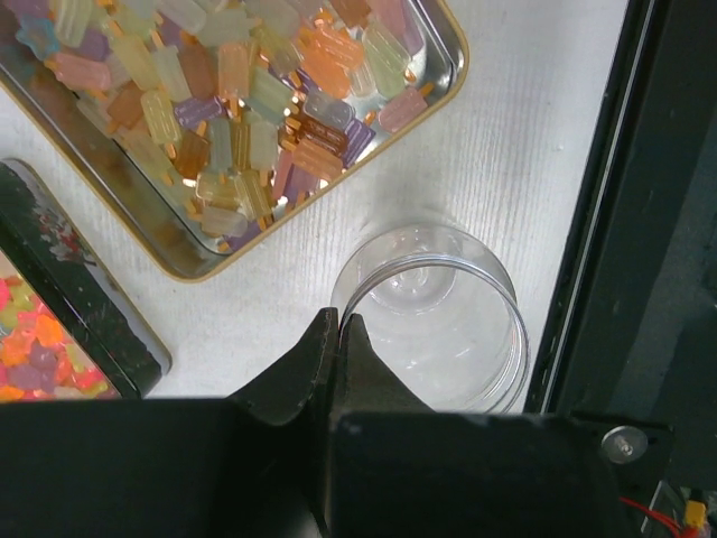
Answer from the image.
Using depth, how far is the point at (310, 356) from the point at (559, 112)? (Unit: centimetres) Around 21.4 cm.
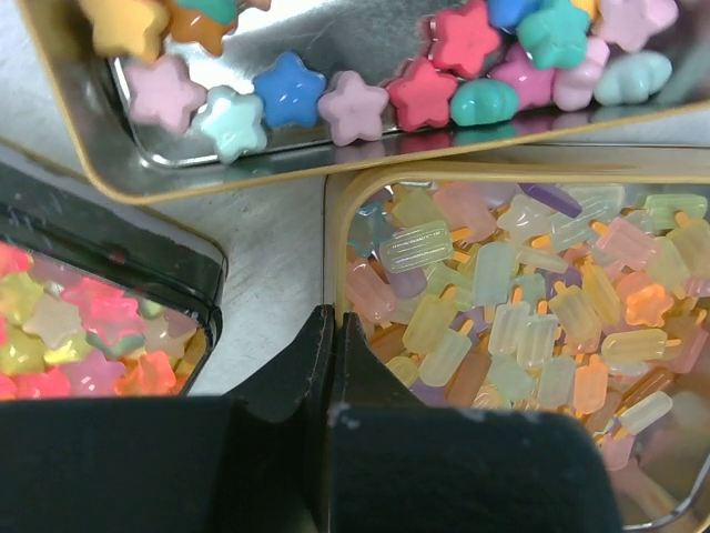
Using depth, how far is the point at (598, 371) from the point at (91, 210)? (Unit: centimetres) Around 21.7 cm.
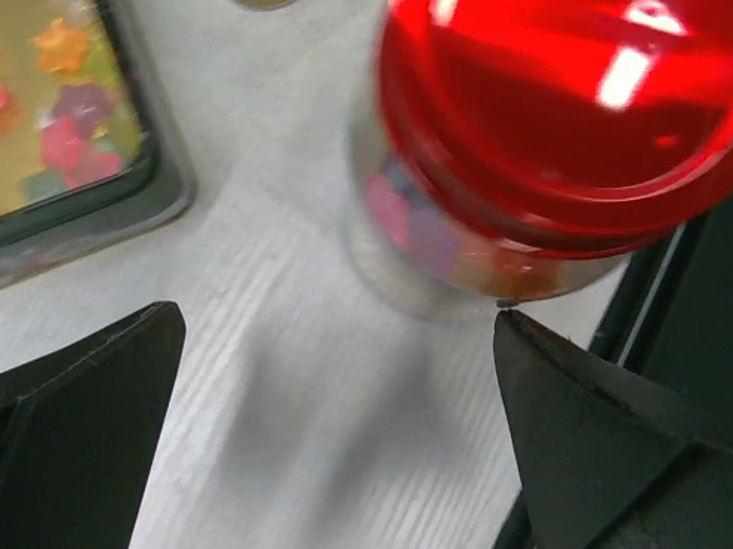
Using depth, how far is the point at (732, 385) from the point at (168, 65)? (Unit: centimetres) Around 24.6 cm.
